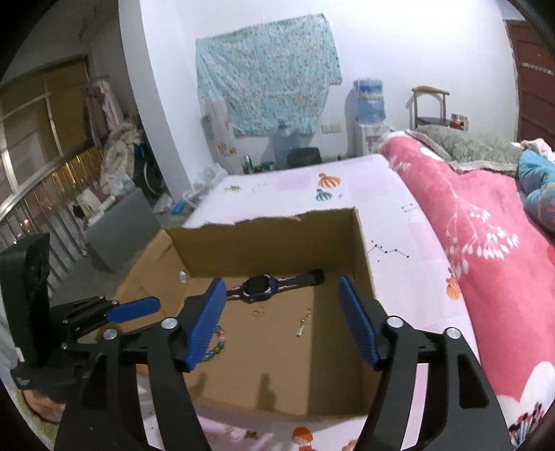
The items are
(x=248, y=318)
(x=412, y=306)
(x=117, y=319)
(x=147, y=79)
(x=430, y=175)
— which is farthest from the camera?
(x=147, y=79)

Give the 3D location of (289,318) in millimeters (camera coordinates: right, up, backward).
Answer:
(7, -121, -269)

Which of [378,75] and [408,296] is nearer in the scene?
[408,296]

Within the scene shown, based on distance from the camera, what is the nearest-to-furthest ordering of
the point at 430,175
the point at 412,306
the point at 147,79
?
1. the point at 412,306
2. the point at 430,175
3. the point at 147,79

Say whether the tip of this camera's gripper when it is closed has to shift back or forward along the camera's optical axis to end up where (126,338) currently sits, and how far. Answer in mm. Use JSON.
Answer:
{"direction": "back", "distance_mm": 67}

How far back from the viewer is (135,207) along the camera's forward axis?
123.5 cm

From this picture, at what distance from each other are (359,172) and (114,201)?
5.048ft

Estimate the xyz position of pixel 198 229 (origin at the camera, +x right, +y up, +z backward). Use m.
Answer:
(-0.131, -0.002, -0.310)

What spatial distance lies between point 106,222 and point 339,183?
143.0 centimetres

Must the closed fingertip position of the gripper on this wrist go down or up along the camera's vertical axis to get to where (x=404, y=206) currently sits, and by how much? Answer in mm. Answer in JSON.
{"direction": "up", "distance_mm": 81}

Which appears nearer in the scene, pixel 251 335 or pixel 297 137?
pixel 251 335

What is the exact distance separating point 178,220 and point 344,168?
1398 mm

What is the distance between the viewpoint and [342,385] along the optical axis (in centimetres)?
18.1

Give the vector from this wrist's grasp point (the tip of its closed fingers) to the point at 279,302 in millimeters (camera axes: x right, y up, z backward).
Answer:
(-7, -69, -164)

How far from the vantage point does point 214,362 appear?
0.23 metres

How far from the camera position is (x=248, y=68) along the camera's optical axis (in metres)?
1.47

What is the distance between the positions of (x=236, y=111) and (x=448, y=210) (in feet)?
6.30

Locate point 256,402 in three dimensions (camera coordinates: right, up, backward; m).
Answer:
(-0.031, -0.198, -0.182)

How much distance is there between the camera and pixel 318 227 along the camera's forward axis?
0.28m

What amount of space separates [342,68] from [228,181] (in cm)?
152.8

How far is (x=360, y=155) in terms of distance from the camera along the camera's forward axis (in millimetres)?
1711

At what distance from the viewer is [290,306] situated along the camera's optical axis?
28.5cm

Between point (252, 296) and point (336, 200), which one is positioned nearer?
point (252, 296)

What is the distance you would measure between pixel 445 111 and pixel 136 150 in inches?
113.97

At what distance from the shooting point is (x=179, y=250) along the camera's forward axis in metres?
0.35

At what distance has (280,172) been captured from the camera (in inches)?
26.31

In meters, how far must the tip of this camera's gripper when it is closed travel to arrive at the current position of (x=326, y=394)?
0.16
